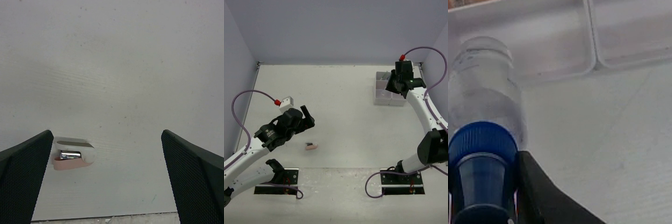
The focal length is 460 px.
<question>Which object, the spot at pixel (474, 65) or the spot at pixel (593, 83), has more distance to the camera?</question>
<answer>The spot at pixel (593, 83) is deeper.</answer>
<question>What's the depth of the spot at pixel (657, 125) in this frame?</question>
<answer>It's 33.5 centimeters away.</answer>
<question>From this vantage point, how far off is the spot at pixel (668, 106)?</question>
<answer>The spot at pixel (668, 106) sits about 33.4 centimeters away.</answer>
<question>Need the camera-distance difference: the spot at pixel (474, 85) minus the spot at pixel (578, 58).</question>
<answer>I'd say -16.9 centimeters.</answer>
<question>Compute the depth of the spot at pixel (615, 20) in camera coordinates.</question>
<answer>Somewhere near 32.2 centimeters.</answer>
